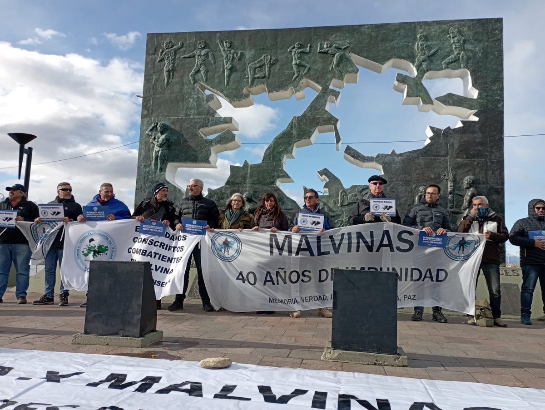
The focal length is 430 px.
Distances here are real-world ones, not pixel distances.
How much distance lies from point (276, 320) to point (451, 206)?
4.67 m

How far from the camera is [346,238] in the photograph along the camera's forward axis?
6461 mm

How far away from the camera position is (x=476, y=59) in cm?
919

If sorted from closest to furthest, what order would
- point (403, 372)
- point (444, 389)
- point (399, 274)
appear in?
1. point (444, 389)
2. point (403, 372)
3. point (399, 274)

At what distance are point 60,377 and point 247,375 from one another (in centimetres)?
133

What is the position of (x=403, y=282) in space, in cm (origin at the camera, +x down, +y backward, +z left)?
(114, -630, -192)

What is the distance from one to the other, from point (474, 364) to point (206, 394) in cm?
256

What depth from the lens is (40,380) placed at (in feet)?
9.72

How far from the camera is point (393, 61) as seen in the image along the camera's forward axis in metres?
9.55

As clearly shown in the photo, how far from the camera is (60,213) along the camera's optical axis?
707 cm

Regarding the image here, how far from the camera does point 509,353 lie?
451 centimetres

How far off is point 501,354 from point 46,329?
503 cm

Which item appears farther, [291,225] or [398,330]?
[291,225]

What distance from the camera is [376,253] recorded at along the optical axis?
6.40m

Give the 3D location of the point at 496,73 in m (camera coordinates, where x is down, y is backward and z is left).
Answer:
(-2.79, -9.05, -4.73)

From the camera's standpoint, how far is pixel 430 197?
6.56m

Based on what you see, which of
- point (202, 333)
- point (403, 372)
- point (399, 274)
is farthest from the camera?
point (399, 274)

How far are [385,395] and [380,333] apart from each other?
102cm

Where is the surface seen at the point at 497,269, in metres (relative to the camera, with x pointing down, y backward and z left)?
(0.97, -6.47, -3.40)

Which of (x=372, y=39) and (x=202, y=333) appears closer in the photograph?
(x=202, y=333)

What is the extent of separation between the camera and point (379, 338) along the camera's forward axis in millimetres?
3846

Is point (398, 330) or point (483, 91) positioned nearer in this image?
point (398, 330)

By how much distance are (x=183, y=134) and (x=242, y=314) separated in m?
5.15
